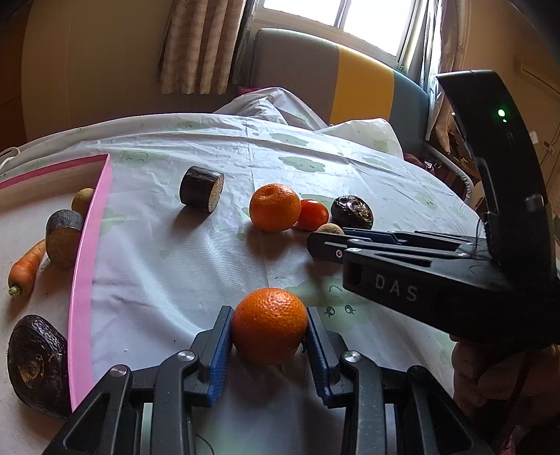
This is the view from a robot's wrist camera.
In this picture, how far from the camera is pixel 177,193?
[1] 34.9 centimetres
[2] 6.2 centimetres
[3] 19.6 centimetres
[4] 11.0 centimetres
3
In this picture, how far from the camera is pixel 234,57?
[1] 55.5 centimetres
[2] 87.0 centimetres
2
In this picture, how far from the camera is the pink-rimmed tray at 86,260?
[1] 9.7 centimetres
[2] 6.1 centimetres
[3] 15.4 centimetres
[4] 3.8 centimetres
1
In this picture, how far from the camera is the tan fruit at 83,199?
[1] 12.9 centimetres
[2] 50.5 centimetres
[3] 25.5 centimetres
1
In this picture, how far from the camera is pixel 131,111?
[1] 291.9 centimetres
[2] 91.6 centimetres
[3] 51.3 centimetres
[4] 163.5 centimetres
2
In this picture, how far from the camera is pixel 289,196?
[1] 8.7 centimetres
[2] 17.3 centimetres
2
Compare the depth of pixel 379,154 and pixel 253,75. Which is farther?
[1] pixel 379,154
[2] pixel 253,75
2
